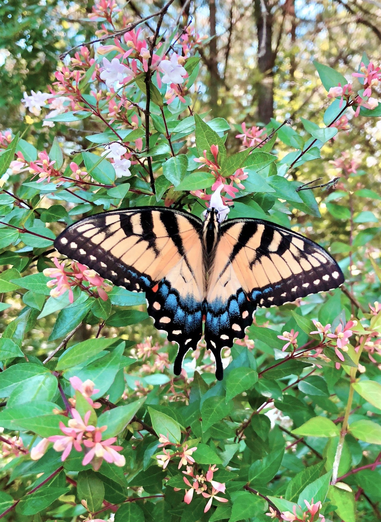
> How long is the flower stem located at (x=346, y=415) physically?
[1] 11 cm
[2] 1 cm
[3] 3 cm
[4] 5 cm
4
